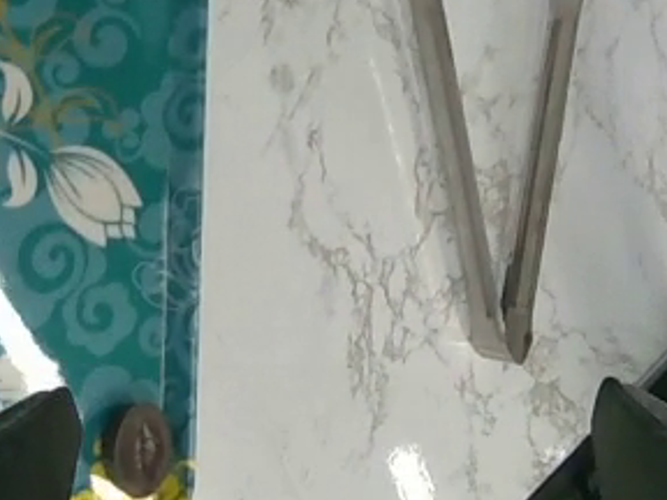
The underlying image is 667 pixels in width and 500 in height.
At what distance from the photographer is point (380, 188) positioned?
0.438m

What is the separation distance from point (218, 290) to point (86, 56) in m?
0.108

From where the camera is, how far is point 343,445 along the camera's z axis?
0.432 m

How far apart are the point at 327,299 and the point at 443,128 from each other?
0.333 ft

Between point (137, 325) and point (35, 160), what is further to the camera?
point (137, 325)

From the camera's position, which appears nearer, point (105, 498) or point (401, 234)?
point (105, 498)

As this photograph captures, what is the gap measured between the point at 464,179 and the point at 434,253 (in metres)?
0.041

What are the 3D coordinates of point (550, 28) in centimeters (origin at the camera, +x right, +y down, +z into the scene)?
(12.0, -12.2, 50.8)

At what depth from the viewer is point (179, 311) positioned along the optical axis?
36.2cm

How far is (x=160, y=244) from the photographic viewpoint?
36.3cm

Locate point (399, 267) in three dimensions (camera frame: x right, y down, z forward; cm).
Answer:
(3.3, 0.9, 44.9)

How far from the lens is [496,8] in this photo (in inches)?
18.97

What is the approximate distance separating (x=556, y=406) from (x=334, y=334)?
17.8 cm

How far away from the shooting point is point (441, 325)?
1.538 feet

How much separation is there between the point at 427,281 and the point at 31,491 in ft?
1.139

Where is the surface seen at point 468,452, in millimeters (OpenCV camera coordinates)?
(73, 110, 487)

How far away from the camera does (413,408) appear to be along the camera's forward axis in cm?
46.0

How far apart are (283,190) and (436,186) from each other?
94 millimetres

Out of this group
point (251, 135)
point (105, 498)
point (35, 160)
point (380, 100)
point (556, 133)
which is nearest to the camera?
point (35, 160)

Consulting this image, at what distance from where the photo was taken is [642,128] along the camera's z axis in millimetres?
569

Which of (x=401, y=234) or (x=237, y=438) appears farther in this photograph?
(x=401, y=234)

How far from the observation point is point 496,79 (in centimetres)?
48.4

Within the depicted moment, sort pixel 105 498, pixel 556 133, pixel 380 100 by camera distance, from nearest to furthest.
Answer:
pixel 105 498, pixel 380 100, pixel 556 133
